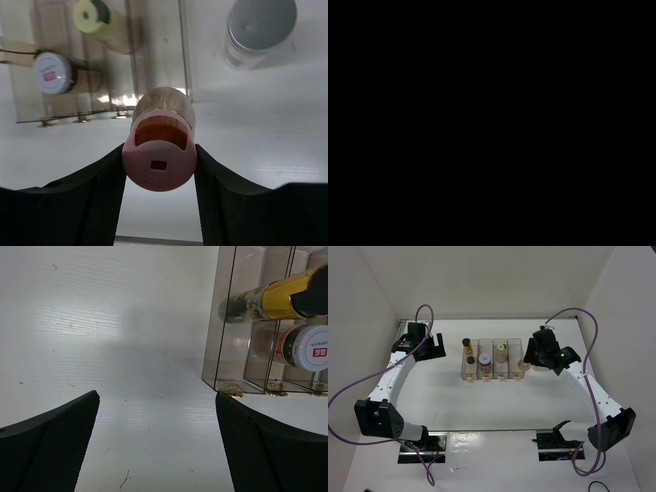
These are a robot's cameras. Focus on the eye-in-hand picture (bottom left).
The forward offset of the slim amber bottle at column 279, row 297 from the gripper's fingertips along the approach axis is 4 in.
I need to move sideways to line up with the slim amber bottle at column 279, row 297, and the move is 5 in right.
